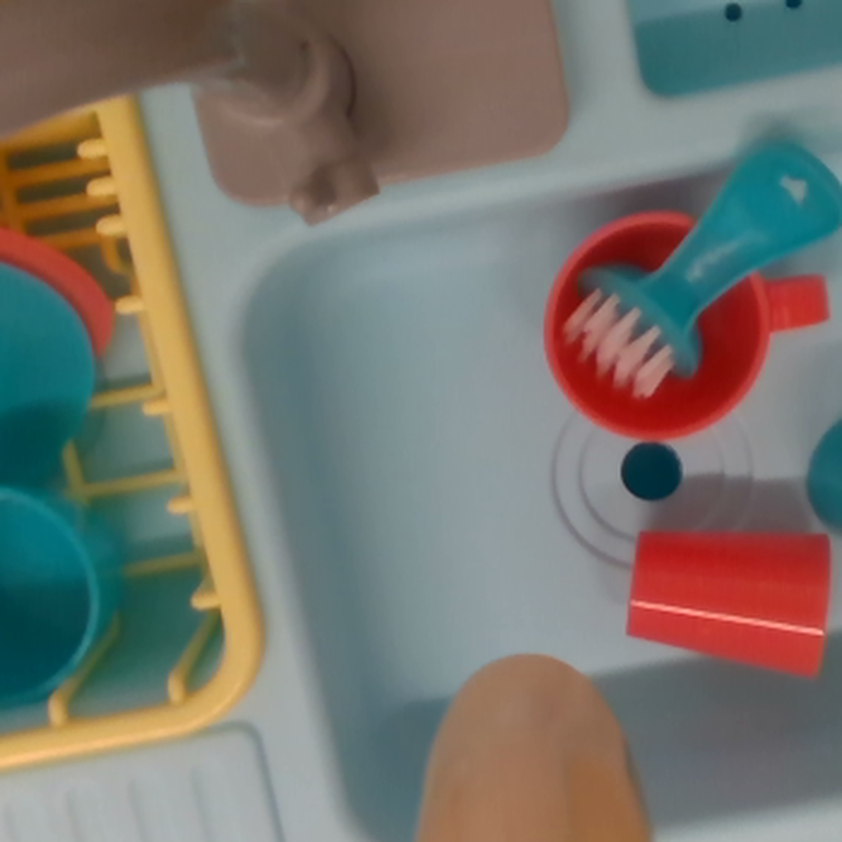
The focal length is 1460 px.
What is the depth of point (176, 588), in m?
0.422
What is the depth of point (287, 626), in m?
0.373
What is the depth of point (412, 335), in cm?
41.8
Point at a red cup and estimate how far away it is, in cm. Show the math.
Pixel: (718, 595)
Endpoints: (630, 588), (827, 606)
Span in pixels = √((827 − 630)² + (606 − 588)²) = 198 px
Real span ≈ 5.4 cm
Depth = focal length × real span / span in pixels = 1460 × 5.4 / 198 = 39.8 cm
